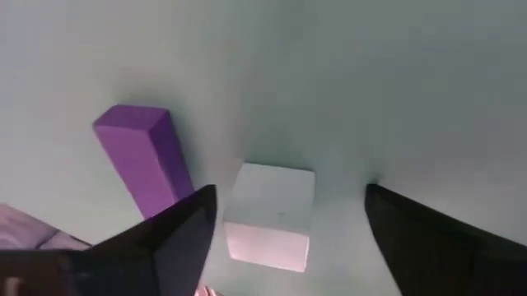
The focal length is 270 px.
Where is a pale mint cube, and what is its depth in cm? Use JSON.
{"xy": [272, 215], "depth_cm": 8.9}
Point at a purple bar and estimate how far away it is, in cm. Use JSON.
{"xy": [145, 160], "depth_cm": 10.2}
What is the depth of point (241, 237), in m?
0.091
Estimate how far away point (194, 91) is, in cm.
9.1
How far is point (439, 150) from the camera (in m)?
0.083
